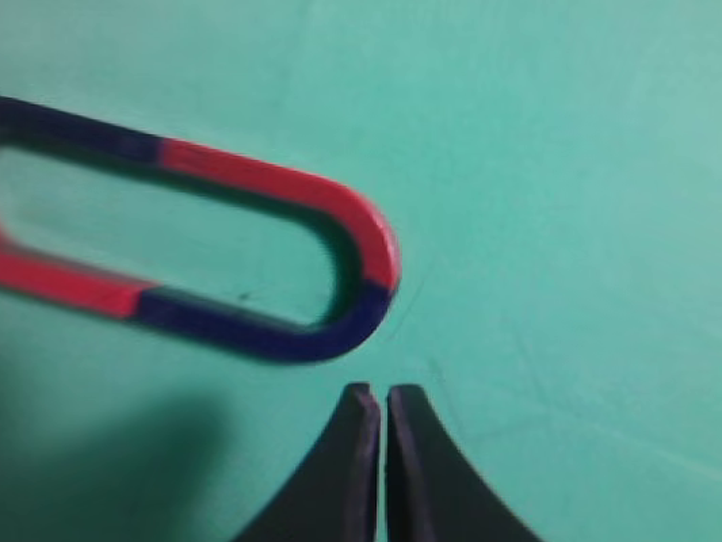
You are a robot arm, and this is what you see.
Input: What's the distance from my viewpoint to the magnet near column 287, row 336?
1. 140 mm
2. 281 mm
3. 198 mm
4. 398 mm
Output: 2.
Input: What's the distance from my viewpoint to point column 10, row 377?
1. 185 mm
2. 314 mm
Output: 2.
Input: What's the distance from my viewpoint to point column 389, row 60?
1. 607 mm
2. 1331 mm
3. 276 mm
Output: 3.
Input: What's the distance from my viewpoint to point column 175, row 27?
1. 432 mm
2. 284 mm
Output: 2.
